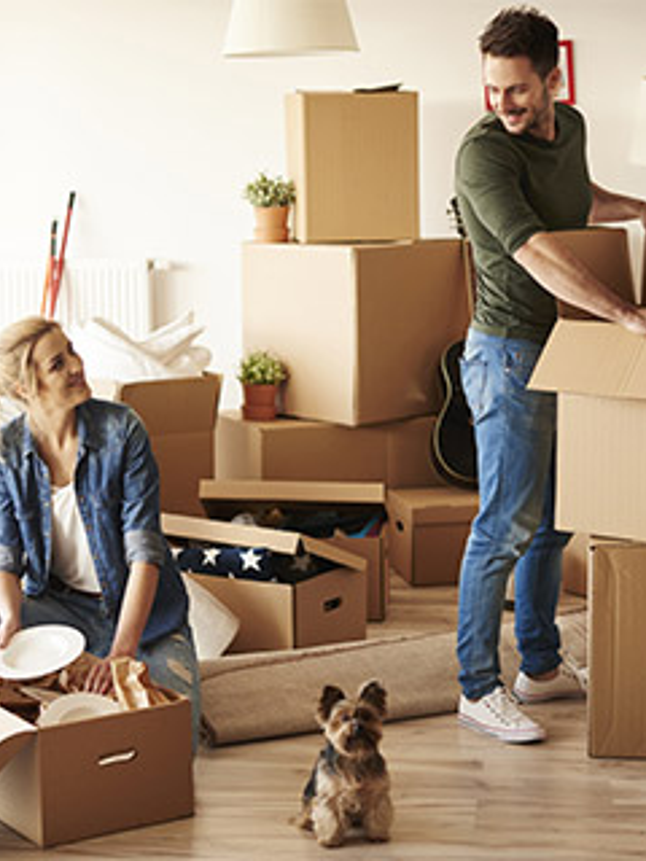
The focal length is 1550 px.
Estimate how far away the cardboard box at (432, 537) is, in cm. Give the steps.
Edge pixels: (430, 488), (430, 587)
Real span ~ 28.6 cm
Span in pixels = 587 - 488 = 99 px
Distance from the camera = focal length * real span / span in pixels = 1550 * 28.6 / 99 = 447.8 cm
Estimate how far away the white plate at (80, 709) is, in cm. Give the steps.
Edge pixels: (37, 723), (121, 706)
Real span ~ 15.1 cm
Span in pixels = sqrt((121 - 37)**2 + (723 - 706)**2) = 86 px
Distance from the camera = focal length * real span / span in pixels = 1550 * 15.1 / 86 = 272.2 cm
